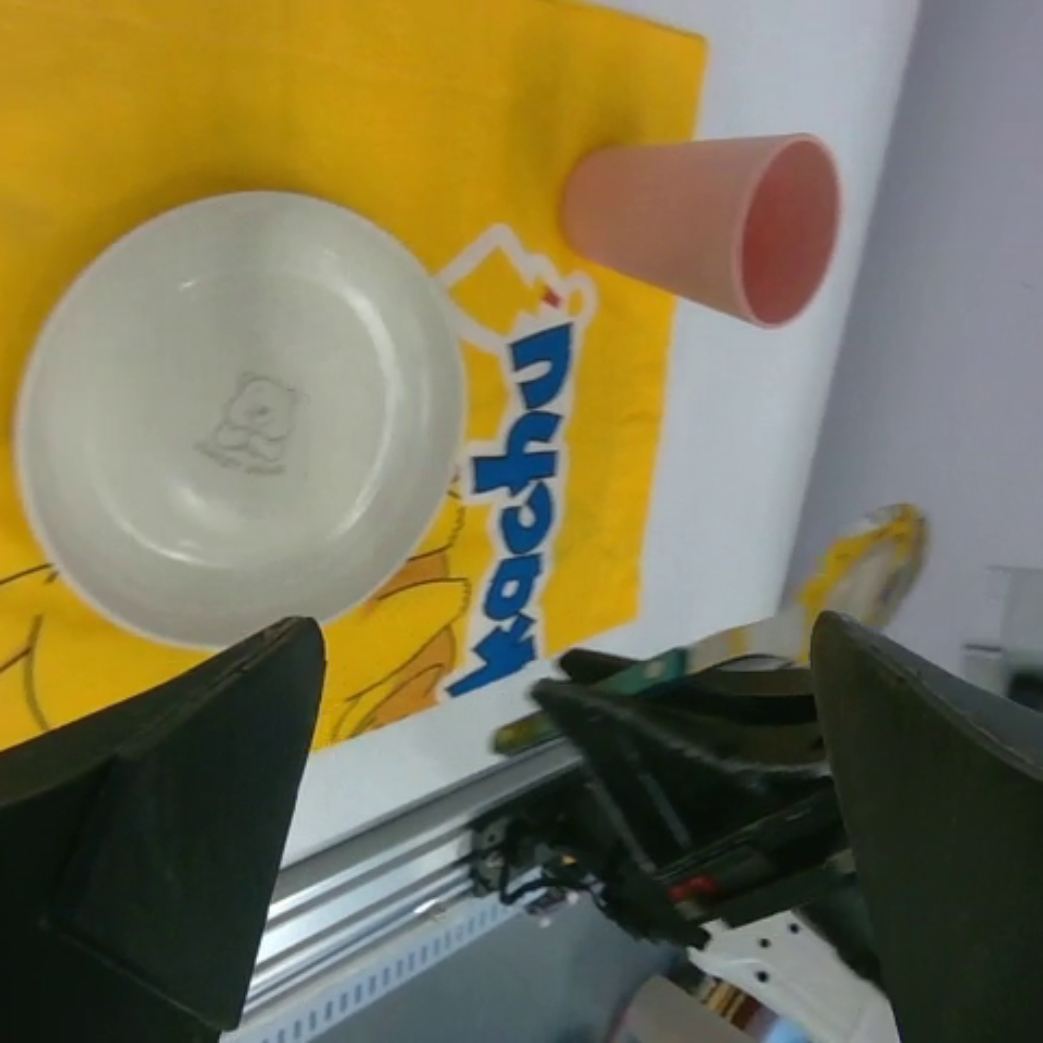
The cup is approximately 3.0 inches in width.
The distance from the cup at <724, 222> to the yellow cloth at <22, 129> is 10.6 inches.
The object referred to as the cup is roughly 5.4 inches long.
